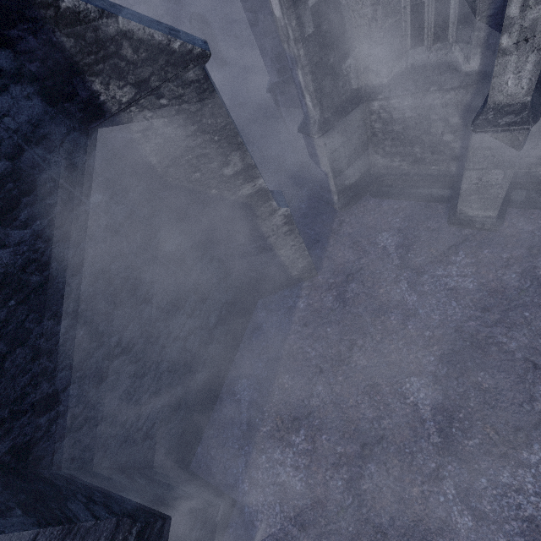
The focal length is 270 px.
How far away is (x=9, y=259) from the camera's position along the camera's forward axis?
282cm

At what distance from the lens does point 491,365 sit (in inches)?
171

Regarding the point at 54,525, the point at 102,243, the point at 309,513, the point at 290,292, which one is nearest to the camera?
the point at 54,525

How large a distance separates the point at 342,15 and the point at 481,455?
7317 millimetres

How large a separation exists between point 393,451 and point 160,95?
6.01 meters

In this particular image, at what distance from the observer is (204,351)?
214 inches

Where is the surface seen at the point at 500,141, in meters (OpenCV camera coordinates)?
(3.50, -1.96, 4.11)

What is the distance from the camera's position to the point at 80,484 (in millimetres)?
3285

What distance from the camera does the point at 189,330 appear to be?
504 cm

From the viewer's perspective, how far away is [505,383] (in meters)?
4.16

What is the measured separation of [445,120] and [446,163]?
1.04 metres

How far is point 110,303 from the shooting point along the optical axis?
3746 mm

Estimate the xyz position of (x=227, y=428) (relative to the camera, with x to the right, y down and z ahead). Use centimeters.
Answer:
(-87, 320, 550)

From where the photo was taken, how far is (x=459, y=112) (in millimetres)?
5078

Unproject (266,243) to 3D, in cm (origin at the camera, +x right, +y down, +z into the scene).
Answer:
(-8, -54, 548)

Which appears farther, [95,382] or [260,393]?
[260,393]

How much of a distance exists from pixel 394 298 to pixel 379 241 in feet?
5.10

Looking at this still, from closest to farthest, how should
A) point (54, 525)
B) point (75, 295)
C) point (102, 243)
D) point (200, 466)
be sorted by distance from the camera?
point (54, 525)
point (75, 295)
point (102, 243)
point (200, 466)

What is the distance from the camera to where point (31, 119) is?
9.41ft

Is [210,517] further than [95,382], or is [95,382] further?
[210,517]

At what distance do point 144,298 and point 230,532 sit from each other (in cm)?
417

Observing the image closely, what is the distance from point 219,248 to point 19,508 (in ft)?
13.4

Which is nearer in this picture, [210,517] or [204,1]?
[210,517]
